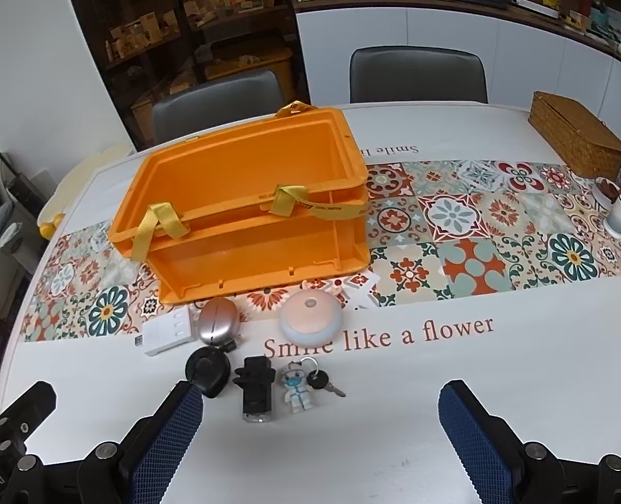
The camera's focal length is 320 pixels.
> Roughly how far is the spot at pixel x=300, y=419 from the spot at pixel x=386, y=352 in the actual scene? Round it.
roughly 5 inches
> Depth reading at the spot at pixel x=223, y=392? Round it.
roughly 13 inches
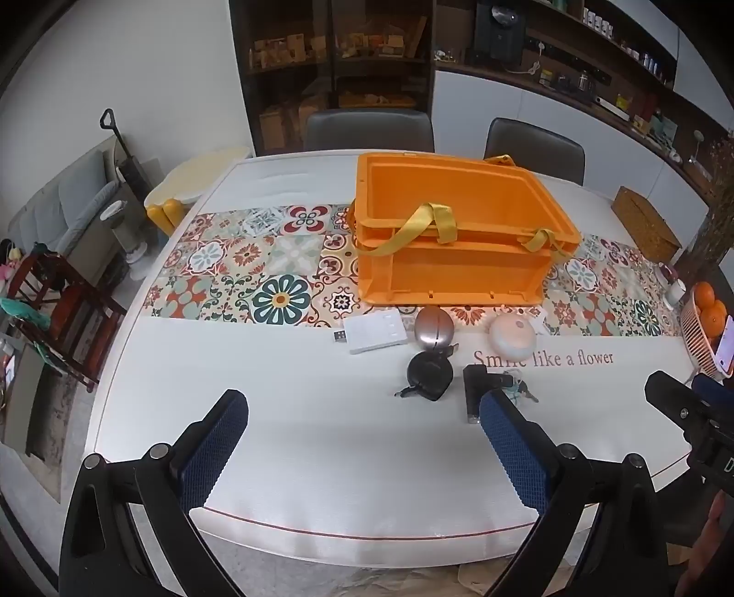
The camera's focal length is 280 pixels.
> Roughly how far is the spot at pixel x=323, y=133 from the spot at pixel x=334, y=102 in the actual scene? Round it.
roughly 21 inches
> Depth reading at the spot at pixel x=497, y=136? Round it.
roughly 26 inches
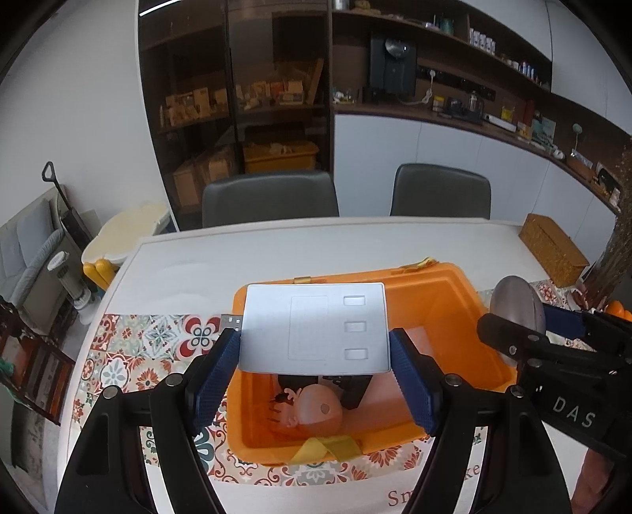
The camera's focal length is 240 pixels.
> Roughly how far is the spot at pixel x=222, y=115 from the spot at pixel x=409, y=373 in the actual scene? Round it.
roughly 46 inches
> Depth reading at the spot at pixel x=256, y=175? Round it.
roughly 25 inches
